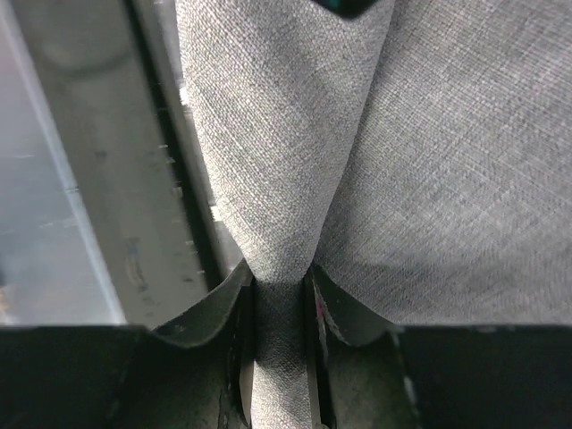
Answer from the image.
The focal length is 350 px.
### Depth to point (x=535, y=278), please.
10.5 centimetres

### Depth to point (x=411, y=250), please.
12.2 centimetres

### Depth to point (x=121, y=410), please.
3.5 centimetres

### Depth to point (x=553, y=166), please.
9.5 centimetres

